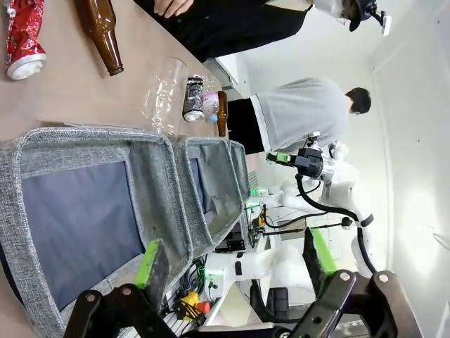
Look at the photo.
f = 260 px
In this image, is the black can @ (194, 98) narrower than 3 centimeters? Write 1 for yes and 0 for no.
0
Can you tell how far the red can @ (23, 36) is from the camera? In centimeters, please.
It's roughly 17 centimeters from the lens.
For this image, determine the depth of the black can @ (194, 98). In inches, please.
About 27 inches.
